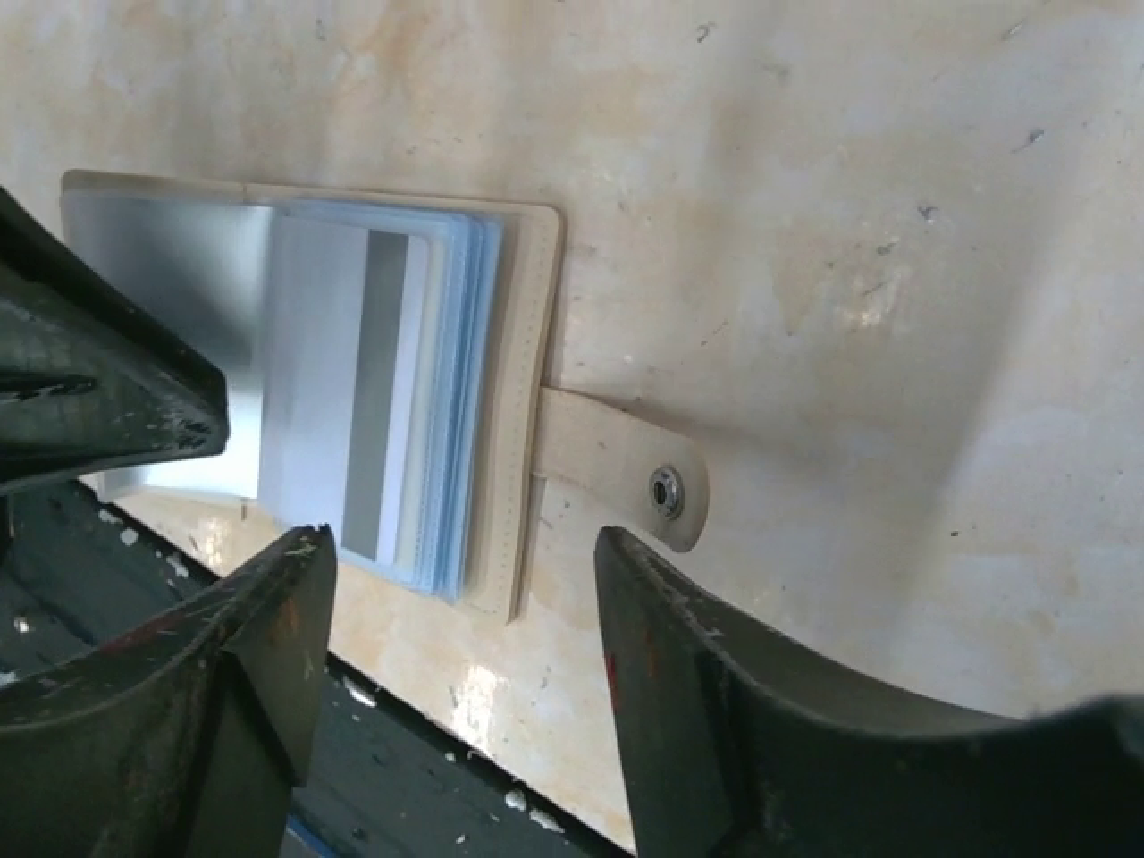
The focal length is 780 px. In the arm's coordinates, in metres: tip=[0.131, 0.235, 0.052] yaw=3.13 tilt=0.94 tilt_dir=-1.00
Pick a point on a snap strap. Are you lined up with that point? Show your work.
Snap strap: pixel (642, 474)
Where the gripper would land if it went straight down: (571, 503)
Error right in the image ≈ 0.019 m
Error up in the image ≈ 0.009 m
Image right, in the arm's axes = (cos(yaw), sin(yaw)) = (cos(3.13), sin(3.13)) = (-1.000, 0.012)
Image up, in the arm's axes = (-sin(yaw), cos(yaw)) = (-0.012, -1.000)
Move = error right · image right + error up · image up = 0.019 · (-1.000, 0.012) + 0.009 · (-0.012, -1.000) = (-0.019, -0.009) m
Target = tip + move = (0.131, 0.235) + (-0.019, -0.009) = (0.112, 0.226) m
Length of the move = √((-0.019)² + (-0.009)²) = 0.021 m
Lined up (within 0.02 m)? 0.021 ≥ 0.02, so no
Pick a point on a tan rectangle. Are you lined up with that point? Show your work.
Tan rectangle: pixel (535, 322)
Where the gripper would land if it went straight down: (571, 503)
Error right in the image ≈ -0.008 m
Error up in the image ≈ 0.043 m
Image right, in the arm's axes = (cos(yaw), sin(yaw)) = (cos(3.13), sin(3.13)) = (-1.000, 0.012)
Image up, in the arm's axes = (-sin(yaw), cos(yaw)) = (-0.012, -1.000)
Move = error right · image right + error up · image up = -0.008 · (-1.000, 0.012) + 0.043 · (-0.012, -1.000) = (0.007, -0.043) m
Target = tip + move = (0.131, 0.235) + (0.007, -0.043) = (0.138, 0.192) m
Length of the move = √(0.007² + (-0.043)²) = 0.044 m
Lined up (within 0.02 m)? 0.044 ≥ 0.02, so no
